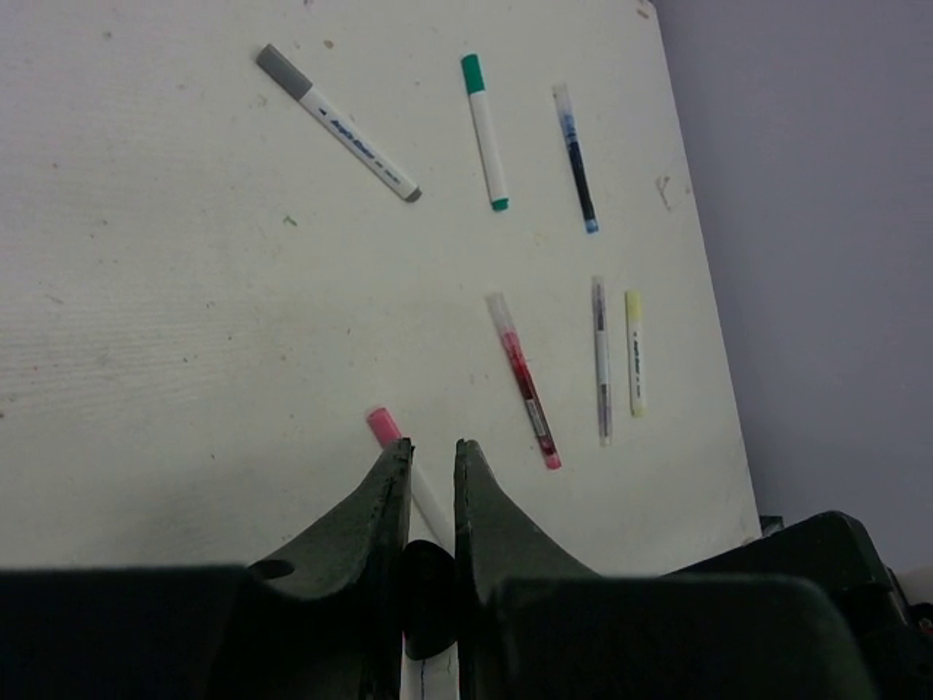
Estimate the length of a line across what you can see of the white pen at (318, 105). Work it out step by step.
True span ≈ 12.1 cm
Endpoints: (262, 52), (417, 199)
Span in pixels = sqrt((417 - 262)^2 + (199 - 52)^2) = 214 px
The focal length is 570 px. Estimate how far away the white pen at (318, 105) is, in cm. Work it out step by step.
Distance from the camera = focal length * true span / span in pixels = 570 * 12.1 / 214 = 32.2 cm
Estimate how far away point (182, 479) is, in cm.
25.7
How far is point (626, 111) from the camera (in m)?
0.633
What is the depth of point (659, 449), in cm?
56.6
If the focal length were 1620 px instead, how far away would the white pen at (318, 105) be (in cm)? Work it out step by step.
Distance from the camera = focal length * true span / span in pixels = 1620 * 12.1 / 214 = 91.6 cm
